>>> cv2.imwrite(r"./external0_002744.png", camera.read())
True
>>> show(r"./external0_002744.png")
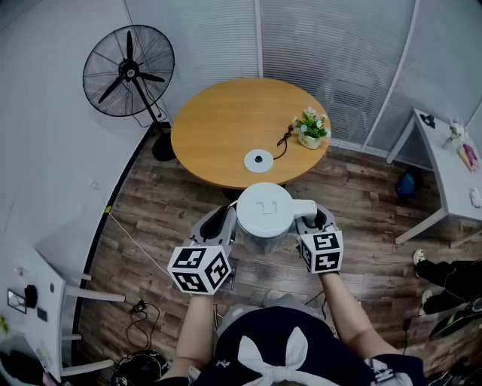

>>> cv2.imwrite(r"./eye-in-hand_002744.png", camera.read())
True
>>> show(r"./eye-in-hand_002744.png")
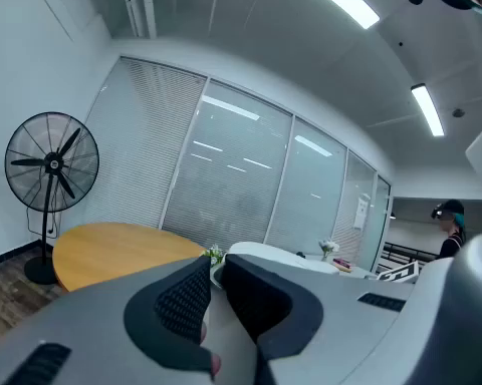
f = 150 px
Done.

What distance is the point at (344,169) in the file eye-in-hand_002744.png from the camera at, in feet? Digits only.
7.0

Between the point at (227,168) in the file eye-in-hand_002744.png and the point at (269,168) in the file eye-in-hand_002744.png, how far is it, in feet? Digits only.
1.5

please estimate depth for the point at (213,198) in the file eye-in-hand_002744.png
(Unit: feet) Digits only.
4.6

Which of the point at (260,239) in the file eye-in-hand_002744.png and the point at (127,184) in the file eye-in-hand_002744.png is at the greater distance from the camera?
point at (260,239) in the file eye-in-hand_002744.png

